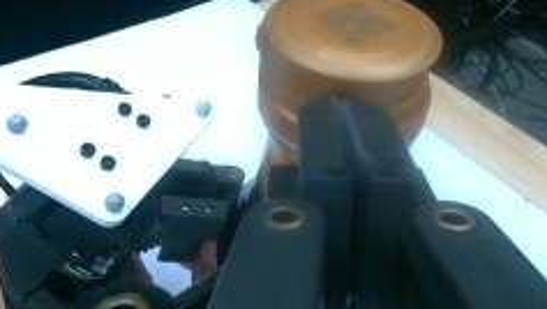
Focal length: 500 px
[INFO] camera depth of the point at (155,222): 20.9 cm
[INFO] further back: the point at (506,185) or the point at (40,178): the point at (506,185)
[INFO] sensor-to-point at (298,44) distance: 10.8 cm
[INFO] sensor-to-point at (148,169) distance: 15.7 cm
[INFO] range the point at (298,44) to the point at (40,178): 8.2 cm
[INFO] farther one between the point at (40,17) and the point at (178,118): the point at (40,17)
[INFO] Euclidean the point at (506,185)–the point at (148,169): 33.7 cm
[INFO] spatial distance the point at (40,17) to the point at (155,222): 90.5 cm
